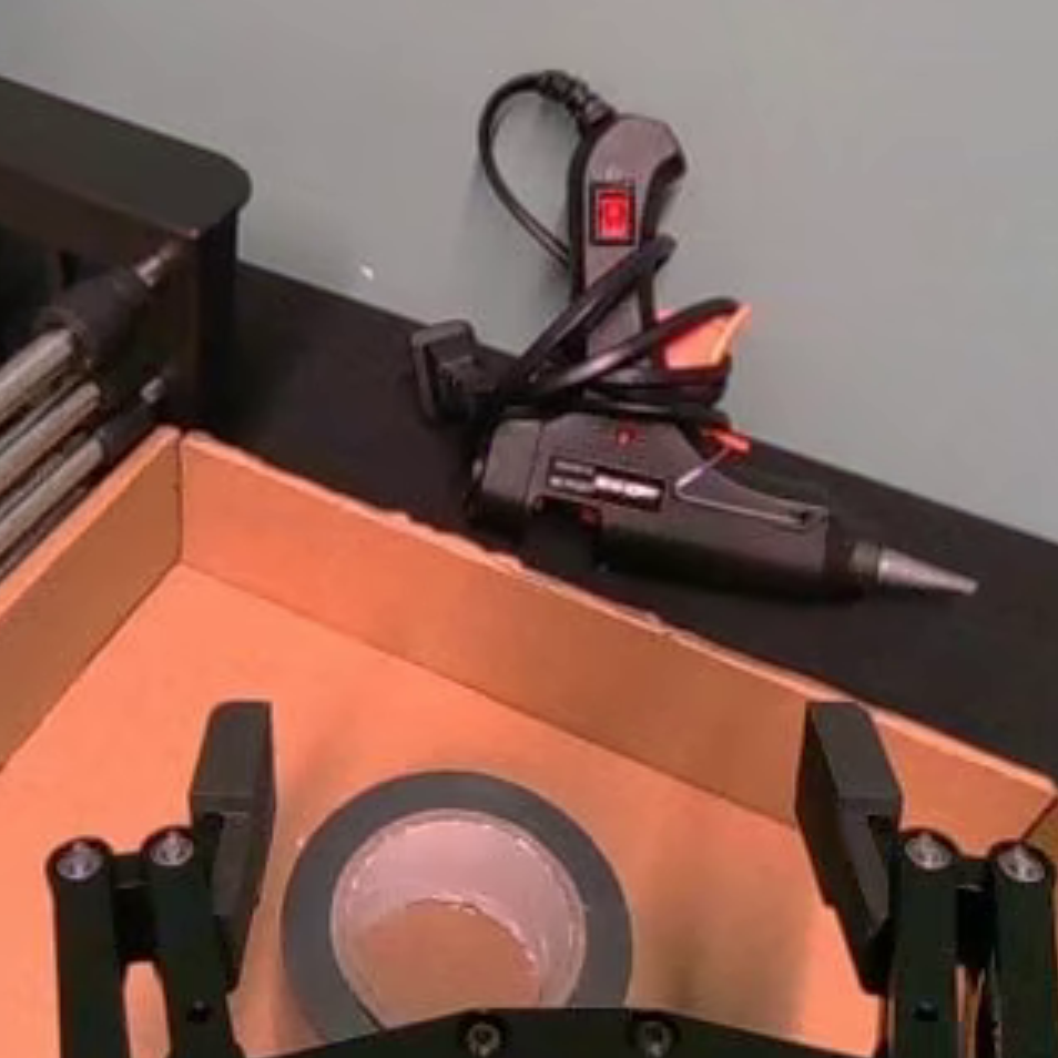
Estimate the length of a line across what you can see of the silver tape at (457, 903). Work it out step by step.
Real size ≈ 5.6 cm
Edges: (285, 918), (612, 874)
Apparent size = √((612 − 285)² + (918 − 874)²) = 330 px
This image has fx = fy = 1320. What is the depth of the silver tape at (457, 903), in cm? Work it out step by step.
Depth = focal length × real size ÷ apparent size = 1320 × 5.6 ÷ 330 = 22.4 cm
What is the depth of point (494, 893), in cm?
24.2
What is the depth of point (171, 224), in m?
0.269
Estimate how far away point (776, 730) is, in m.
0.261
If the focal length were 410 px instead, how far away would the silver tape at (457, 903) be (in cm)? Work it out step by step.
Depth = focal length × real size ÷ apparent size = 410 × 5.6 ÷ 330 = 7.0 cm
